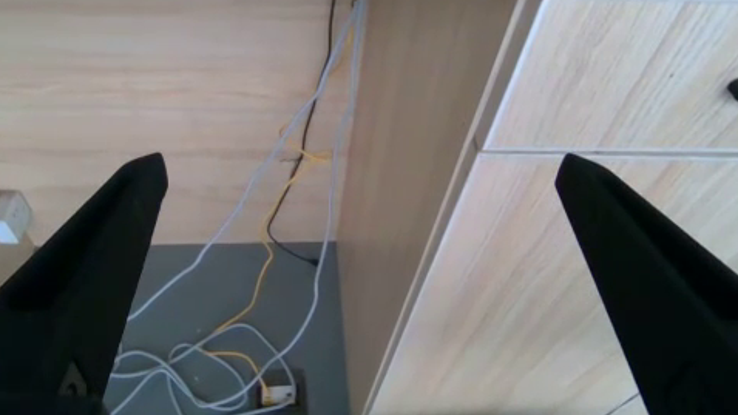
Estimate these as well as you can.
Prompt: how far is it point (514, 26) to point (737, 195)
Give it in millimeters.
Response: 278 millimeters

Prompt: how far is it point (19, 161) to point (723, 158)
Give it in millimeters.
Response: 1084 millimeters

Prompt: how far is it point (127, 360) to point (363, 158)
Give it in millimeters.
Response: 659 millimeters

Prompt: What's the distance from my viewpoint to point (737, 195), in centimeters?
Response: 45.4 centimeters

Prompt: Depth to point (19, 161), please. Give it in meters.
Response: 0.943 meters

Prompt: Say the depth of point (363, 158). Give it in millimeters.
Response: 828 millimeters

